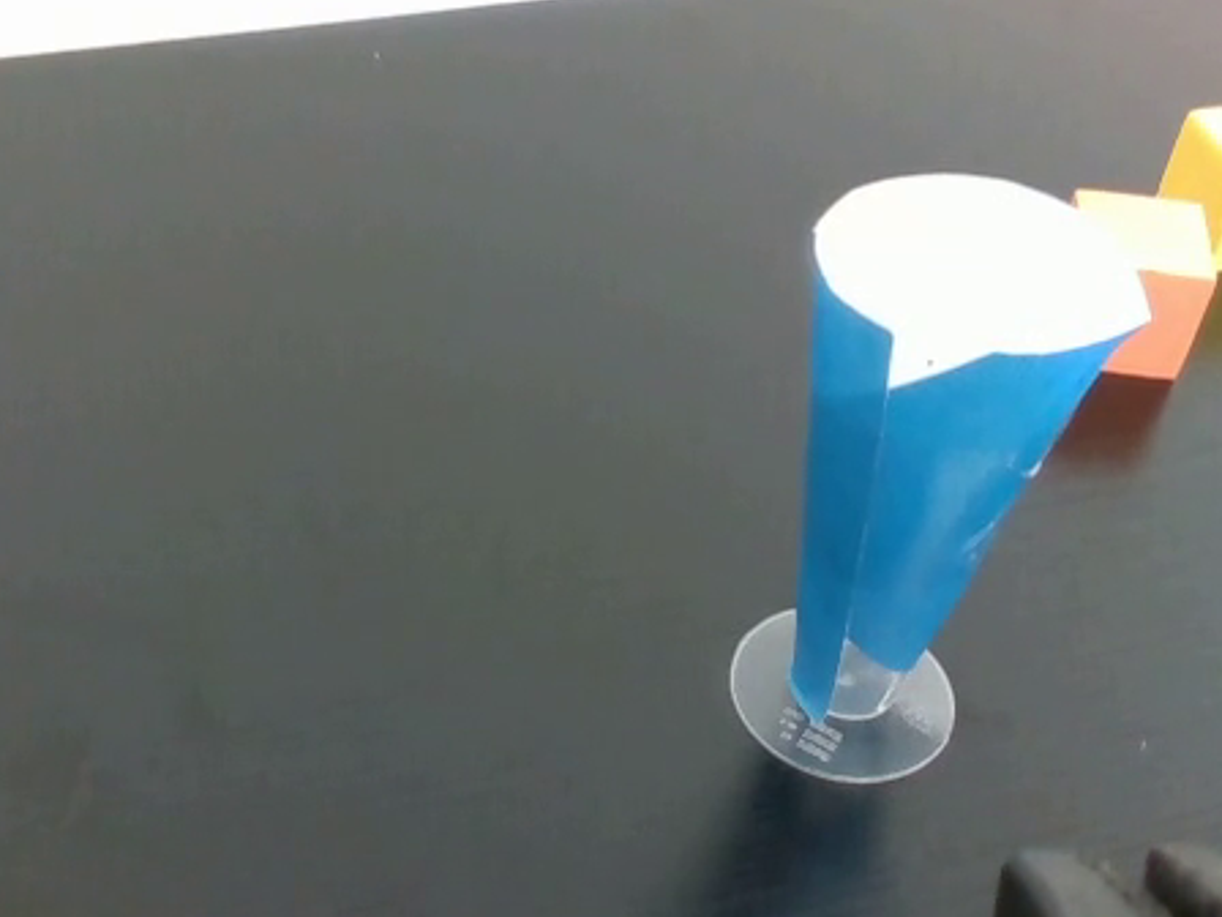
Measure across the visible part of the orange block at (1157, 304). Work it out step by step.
Physical span ~ 5.1 cm
Endpoints: (1138, 198), (1171, 378)
Span in pixels = sqrt((1171 - 1138)**2 + (378 - 198)**2) = 183 px
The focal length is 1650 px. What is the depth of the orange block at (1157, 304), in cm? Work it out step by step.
Depth = focal length * physical span / span in pixels = 1650 * 5.1 / 183 = 46.0 cm
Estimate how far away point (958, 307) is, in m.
0.281
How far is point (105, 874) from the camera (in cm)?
34.5
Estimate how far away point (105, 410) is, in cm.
45.1
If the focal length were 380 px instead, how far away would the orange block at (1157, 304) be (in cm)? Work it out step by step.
Depth = focal length * physical span / span in pixels = 380 * 5.1 / 183 = 10.6 cm
